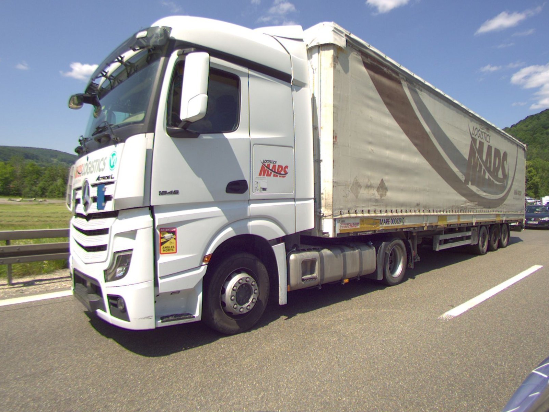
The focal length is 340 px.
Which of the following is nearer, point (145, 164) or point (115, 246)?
point (145, 164)

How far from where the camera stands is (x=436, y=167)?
25.1ft

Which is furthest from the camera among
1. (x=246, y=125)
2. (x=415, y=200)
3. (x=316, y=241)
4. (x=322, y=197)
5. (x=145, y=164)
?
(x=415, y=200)

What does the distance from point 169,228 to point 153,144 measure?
812 mm

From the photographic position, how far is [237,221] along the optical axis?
3901mm

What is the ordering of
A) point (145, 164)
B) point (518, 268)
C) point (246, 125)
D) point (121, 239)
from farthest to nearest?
point (518, 268) > point (246, 125) > point (121, 239) > point (145, 164)

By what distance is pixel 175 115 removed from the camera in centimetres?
347

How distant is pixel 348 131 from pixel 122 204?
3413 millimetres

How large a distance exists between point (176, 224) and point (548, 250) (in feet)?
41.4

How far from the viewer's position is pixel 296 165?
15.1 feet

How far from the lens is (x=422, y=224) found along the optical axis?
7.19 m

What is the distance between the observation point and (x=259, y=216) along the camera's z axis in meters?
4.17

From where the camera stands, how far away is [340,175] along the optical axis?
513 cm

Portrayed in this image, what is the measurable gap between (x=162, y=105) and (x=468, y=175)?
28.0ft

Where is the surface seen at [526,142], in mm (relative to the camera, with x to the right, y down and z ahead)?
(10300, -2500, 14055)

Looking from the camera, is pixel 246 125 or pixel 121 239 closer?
pixel 121 239

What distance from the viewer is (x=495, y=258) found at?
9.52m

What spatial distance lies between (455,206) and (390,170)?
3.32 meters

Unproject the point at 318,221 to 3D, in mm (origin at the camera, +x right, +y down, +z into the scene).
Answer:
(648, 221, 5061)

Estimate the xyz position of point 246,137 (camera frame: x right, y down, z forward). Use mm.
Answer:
(-336, -776, 4007)

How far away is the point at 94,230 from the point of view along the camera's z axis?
4.35m

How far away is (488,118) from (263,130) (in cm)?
900

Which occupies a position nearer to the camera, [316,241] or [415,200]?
[316,241]
